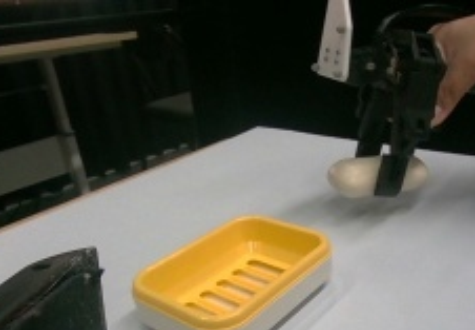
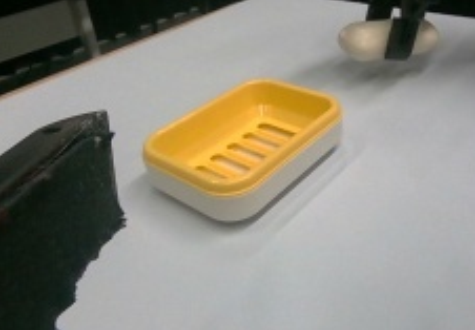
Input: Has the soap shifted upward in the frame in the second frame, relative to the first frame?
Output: Yes.
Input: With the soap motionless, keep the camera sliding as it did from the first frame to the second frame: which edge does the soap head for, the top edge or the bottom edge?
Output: The top edge.
